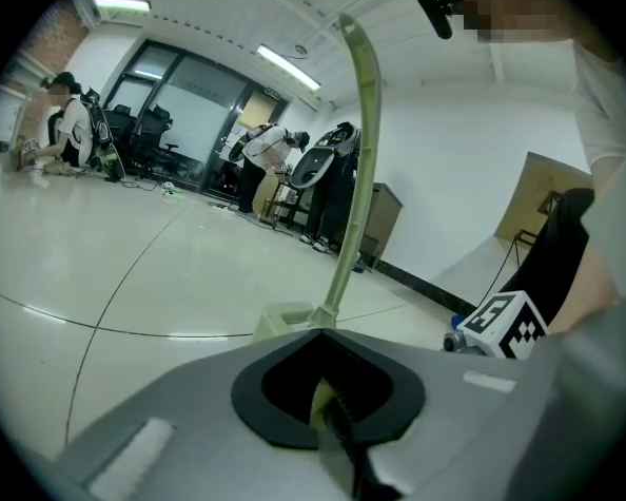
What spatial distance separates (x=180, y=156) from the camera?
217.2 centimetres

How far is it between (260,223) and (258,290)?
1423mm

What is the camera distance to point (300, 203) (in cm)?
234.1

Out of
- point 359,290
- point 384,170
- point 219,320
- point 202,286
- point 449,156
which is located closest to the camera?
point 219,320

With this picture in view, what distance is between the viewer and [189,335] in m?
0.171

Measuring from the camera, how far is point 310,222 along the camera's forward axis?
5.118 feet

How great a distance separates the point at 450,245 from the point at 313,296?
1439 mm

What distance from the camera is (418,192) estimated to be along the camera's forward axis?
1455 millimetres

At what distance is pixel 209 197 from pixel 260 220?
4.548ft

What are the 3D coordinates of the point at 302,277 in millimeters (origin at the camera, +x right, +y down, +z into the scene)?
(-37, 102, 585)

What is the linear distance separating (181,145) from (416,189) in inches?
148.56

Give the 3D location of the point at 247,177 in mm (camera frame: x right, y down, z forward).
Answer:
(-865, -957, 1906)

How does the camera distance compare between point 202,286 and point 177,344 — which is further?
point 202,286

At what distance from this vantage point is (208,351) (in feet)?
0.537

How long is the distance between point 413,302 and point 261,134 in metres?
2.296

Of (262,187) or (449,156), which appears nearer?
(449,156)

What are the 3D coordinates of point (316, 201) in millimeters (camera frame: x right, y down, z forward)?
(36, -479, 1528)

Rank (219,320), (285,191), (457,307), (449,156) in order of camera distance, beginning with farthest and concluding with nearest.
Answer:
(285,191), (449,156), (457,307), (219,320)

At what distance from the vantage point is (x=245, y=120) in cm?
254.4

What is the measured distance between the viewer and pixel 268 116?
273.0cm

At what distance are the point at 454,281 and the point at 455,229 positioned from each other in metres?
0.468

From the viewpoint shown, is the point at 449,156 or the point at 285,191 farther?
the point at 285,191

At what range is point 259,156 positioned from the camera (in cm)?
169.9
